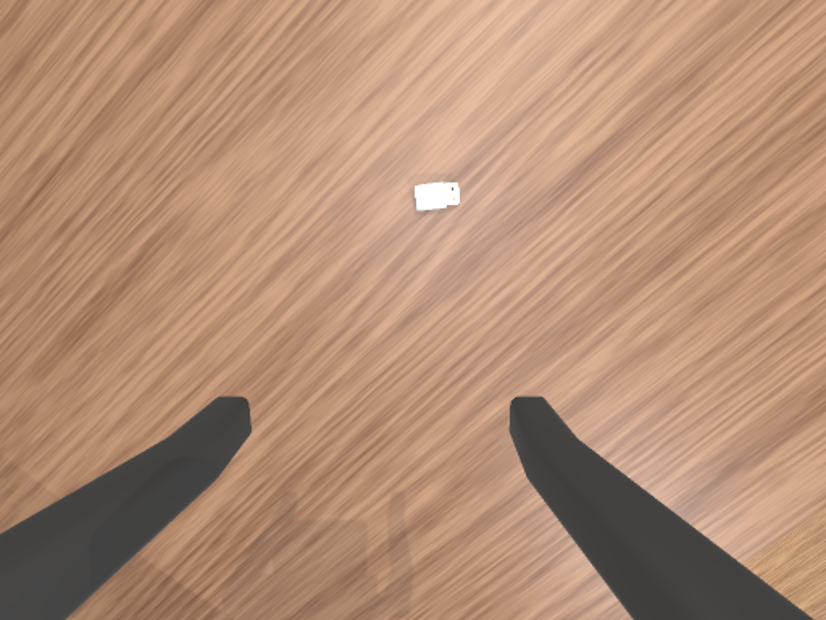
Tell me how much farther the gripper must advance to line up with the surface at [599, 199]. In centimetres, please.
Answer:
23 cm
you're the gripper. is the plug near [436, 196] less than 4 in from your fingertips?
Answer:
nope
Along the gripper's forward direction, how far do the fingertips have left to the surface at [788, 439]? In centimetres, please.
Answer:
22 cm
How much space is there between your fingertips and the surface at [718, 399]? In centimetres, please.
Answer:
33 cm
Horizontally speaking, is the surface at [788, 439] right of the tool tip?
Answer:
yep
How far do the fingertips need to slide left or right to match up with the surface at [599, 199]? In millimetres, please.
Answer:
right: 129 mm
